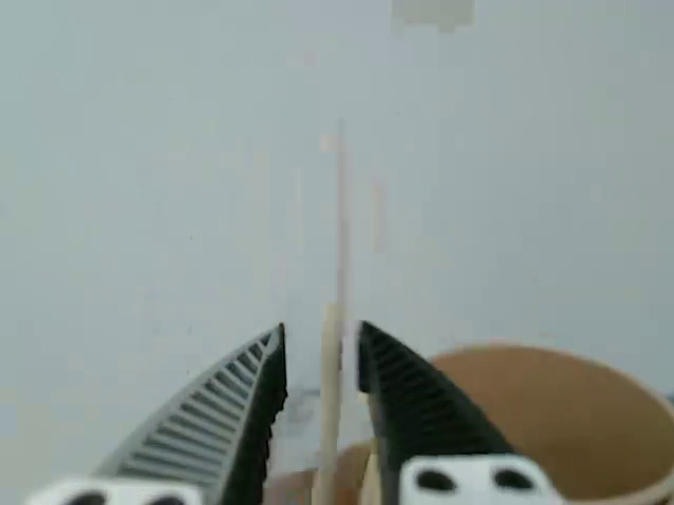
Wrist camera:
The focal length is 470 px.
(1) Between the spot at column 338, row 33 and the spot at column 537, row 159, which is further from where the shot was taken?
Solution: spot at column 537, row 159
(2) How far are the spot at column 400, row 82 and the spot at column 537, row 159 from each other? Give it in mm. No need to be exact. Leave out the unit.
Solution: 118
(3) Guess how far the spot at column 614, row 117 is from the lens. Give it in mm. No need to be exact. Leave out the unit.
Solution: 350
